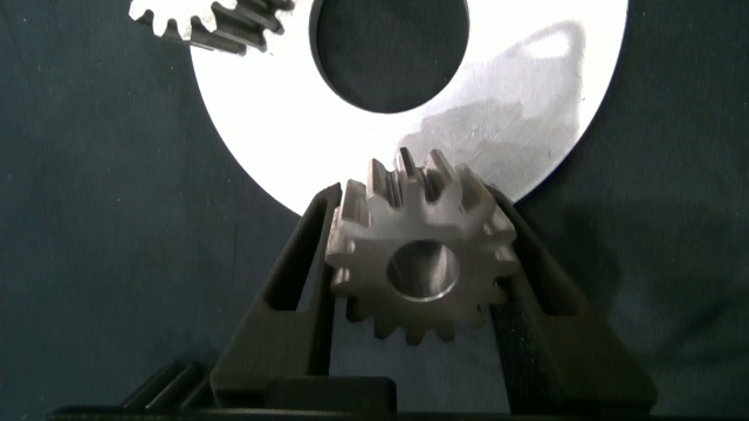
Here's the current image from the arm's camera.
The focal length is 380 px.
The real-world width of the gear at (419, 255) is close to 3.8 cm.
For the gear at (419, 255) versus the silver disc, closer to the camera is the gear.
